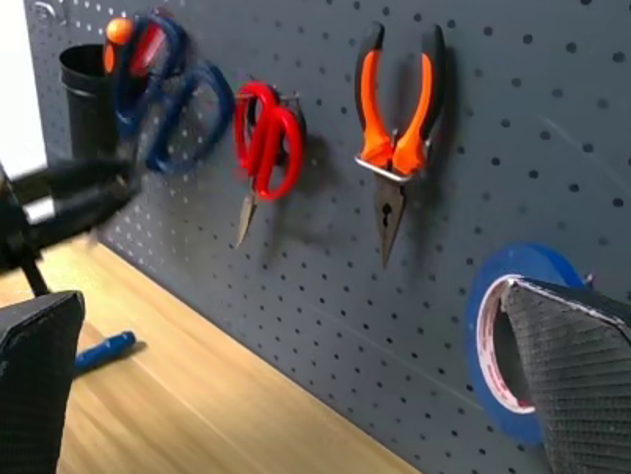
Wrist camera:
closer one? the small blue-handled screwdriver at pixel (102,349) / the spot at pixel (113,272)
the small blue-handled screwdriver at pixel (102,349)
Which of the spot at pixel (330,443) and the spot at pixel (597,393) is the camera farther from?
the spot at pixel (330,443)
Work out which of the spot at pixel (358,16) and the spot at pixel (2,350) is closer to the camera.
the spot at pixel (2,350)
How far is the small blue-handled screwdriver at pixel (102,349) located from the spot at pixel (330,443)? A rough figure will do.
about 24 cm
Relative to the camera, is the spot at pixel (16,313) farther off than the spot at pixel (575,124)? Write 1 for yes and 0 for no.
0
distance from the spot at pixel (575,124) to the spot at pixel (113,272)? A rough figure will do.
about 54 cm
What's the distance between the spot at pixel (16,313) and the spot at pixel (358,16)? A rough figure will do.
about 39 cm
